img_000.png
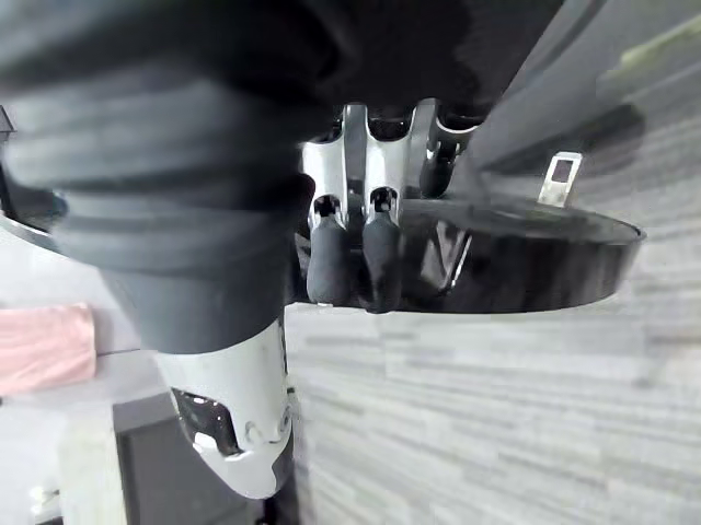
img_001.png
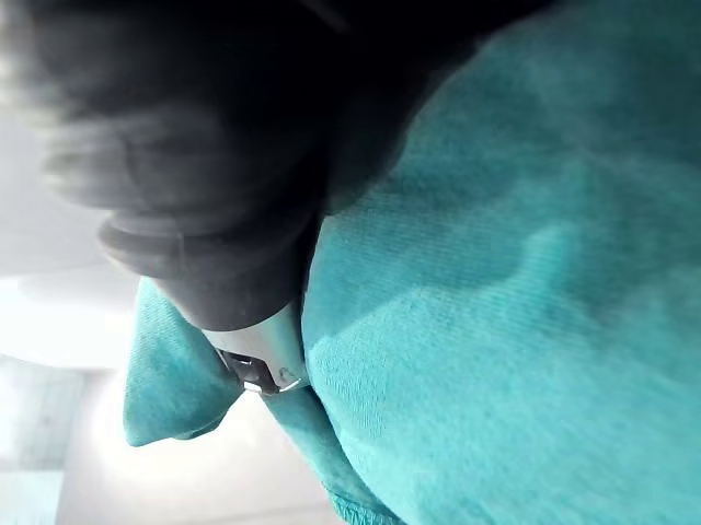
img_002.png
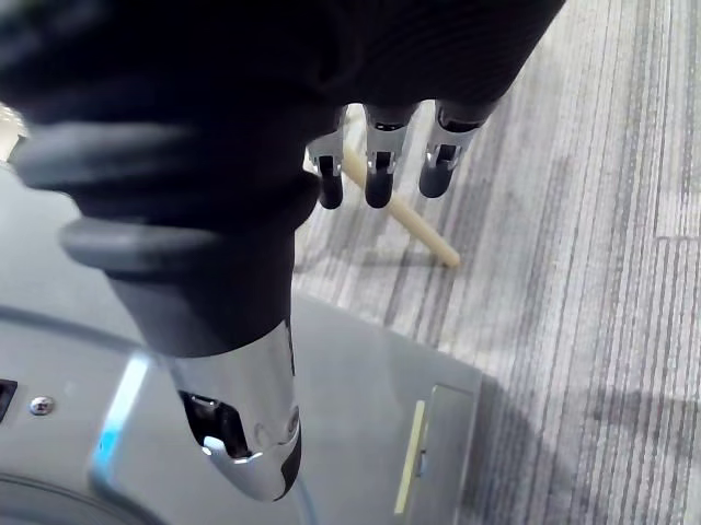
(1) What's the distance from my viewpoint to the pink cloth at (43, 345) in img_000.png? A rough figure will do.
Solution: It's roughly 116 cm from the lens.
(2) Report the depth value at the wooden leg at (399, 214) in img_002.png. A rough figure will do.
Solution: Looks like 40 cm.
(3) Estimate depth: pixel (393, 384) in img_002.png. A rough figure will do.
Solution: Maybe 26 cm.
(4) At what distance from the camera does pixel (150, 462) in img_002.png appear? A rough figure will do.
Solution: Depth: 15 cm.
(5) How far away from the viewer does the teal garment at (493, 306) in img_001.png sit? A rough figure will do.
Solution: The depth is 5 cm.
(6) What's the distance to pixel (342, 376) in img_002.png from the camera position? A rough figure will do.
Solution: Its depth is about 23 cm.
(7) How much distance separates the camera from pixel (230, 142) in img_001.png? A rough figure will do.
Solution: Roughly 5 cm from the viewpoint.
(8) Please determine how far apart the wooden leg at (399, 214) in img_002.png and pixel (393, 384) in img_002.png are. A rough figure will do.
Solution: Somewhere around 21 cm.
